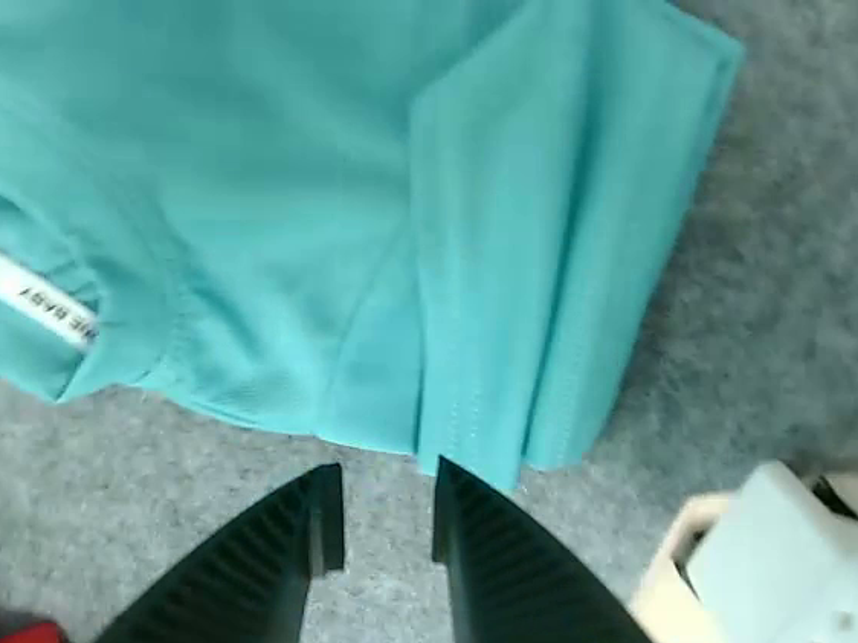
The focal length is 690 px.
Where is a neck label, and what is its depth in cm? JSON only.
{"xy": [22, 292], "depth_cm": 18.1}
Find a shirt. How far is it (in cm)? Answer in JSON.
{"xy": [280, 199], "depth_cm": 18.7}
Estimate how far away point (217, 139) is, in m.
0.183
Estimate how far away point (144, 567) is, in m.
0.250
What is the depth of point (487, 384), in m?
0.194
